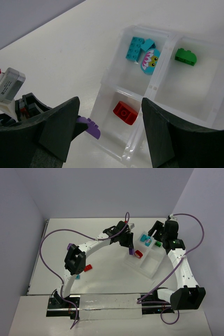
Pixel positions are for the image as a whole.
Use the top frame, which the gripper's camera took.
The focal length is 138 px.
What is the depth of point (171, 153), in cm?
7.0
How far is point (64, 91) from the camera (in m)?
0.475
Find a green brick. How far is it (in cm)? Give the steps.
Position in the image: (185, 57)
Opposite edges: (176, 53), (196, 59)
Apparent size = sqrt((196 - 176)**2 + (59 - 53)**2) = 21 px
Real size ~ 4.6 cm
Distance from the camera = focal length * real size / apparent size = 138 * 4.6 / 21 = 30.2 cm
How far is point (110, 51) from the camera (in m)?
0.418
